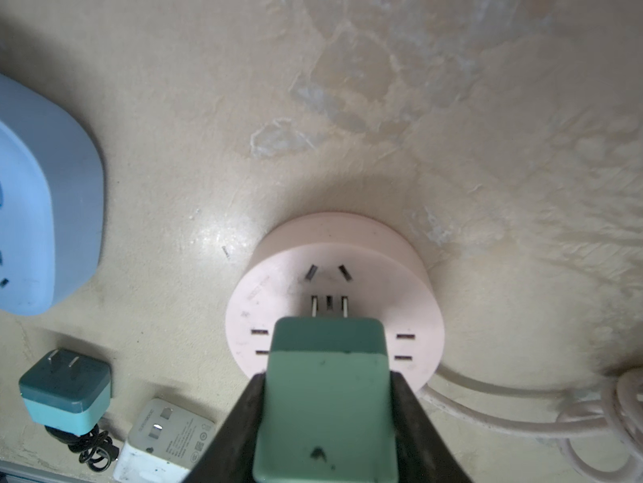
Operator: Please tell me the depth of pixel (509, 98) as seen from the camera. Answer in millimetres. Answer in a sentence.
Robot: The z-distance from the camera to pixel (509, 98) is 100 mm.
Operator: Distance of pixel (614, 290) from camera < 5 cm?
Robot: nope
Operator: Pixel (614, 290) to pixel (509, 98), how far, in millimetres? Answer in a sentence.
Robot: distance from pixel (614, 290) to pixel (509, 98) is roughly 108 mm
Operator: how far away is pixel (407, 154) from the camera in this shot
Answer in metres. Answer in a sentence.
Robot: From the lens, pixel (407, 154) is about 0.113 m away.
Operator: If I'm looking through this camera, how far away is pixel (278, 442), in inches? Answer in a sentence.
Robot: Pixel (278, 442) has a depth from the camera of 3.0 in.
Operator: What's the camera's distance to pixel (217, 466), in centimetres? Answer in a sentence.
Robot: In this image, the depth of pixel (217, 466) is roughly 6.2 cm.
